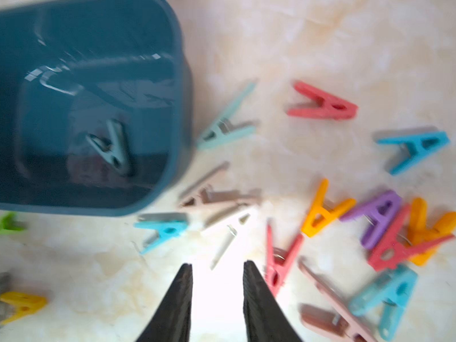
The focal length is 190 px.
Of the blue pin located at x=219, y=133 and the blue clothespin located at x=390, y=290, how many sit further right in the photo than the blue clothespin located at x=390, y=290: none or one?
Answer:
None.
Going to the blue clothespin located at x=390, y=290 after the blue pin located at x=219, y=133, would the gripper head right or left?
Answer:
Right.
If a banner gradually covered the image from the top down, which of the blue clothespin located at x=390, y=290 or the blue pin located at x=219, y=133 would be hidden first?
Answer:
The blue pin.
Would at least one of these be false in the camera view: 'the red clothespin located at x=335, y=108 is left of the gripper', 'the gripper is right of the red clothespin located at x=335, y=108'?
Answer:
Yes.
